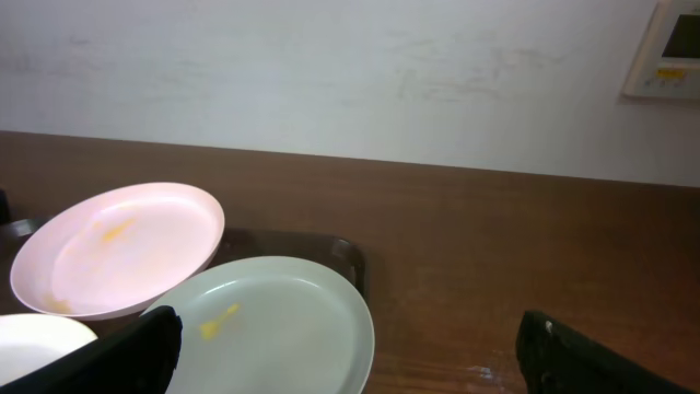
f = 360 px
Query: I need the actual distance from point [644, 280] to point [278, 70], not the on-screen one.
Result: Best guess: 56.1 cm.
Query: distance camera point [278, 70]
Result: That's 58.0 cm.
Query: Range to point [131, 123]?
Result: Around 66.0 cm.
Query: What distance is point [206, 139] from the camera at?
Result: Looks like 65.8 cm.
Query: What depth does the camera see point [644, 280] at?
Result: The depth is 37.7 cm.
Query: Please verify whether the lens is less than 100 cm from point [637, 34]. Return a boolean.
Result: true
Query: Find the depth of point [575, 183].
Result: About 58.0 cm.
